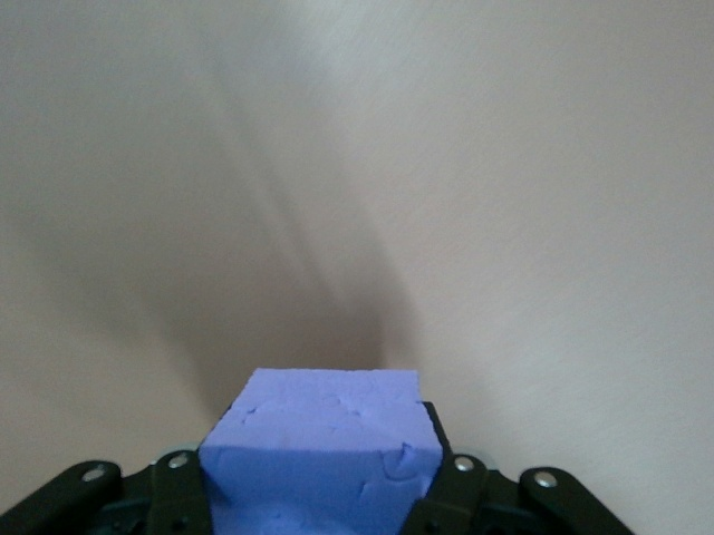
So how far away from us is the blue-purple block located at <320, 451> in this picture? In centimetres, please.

11.1 cm

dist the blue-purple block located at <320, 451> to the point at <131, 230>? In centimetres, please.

13.6 cm

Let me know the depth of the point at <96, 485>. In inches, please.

4.0 in

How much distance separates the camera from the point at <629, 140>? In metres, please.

0.175 m

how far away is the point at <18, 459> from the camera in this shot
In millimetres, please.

203 mm

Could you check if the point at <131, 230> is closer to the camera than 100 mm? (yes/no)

no

